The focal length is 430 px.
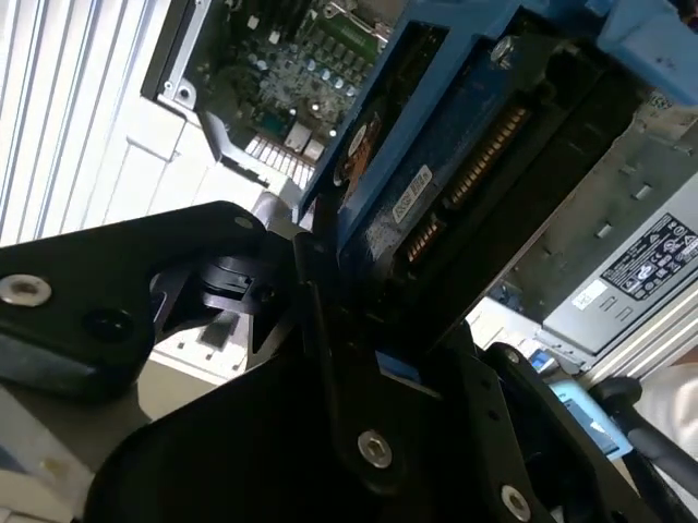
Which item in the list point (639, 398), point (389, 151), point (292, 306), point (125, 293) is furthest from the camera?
point (639, 398)

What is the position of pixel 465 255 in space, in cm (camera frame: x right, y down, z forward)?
(2.5, -0.2, 9.4)

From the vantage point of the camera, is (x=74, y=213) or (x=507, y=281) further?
(x=74, y=213)

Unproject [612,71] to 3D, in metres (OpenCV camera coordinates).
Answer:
(0.047, -0.035, 0.076)

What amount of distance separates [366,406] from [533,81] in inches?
2.60

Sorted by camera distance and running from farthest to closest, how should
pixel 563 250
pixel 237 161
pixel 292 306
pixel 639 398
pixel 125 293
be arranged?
pixel 639 398 → pixel 563 250 → pixel 237 161 → pixel 292 306 → pixel 125 293

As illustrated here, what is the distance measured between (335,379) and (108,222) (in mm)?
504

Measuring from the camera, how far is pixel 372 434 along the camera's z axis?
6.6 centimetres

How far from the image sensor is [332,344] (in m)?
0.079

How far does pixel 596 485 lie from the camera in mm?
83

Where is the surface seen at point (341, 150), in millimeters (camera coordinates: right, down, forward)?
(-3, -46, 173)

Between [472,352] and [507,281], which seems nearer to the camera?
[472,352]

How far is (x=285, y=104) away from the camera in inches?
15.95

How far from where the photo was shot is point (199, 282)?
0.317 ft

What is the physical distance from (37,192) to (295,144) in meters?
0.306

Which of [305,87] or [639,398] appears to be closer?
[305,87]

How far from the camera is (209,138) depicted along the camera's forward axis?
282 mm

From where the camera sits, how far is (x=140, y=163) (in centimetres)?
45.5

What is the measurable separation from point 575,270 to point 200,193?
1.246ft

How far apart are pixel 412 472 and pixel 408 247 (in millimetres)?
48

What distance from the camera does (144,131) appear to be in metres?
0.271

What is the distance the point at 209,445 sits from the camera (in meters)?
0.060

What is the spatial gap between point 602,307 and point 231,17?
38.8cm
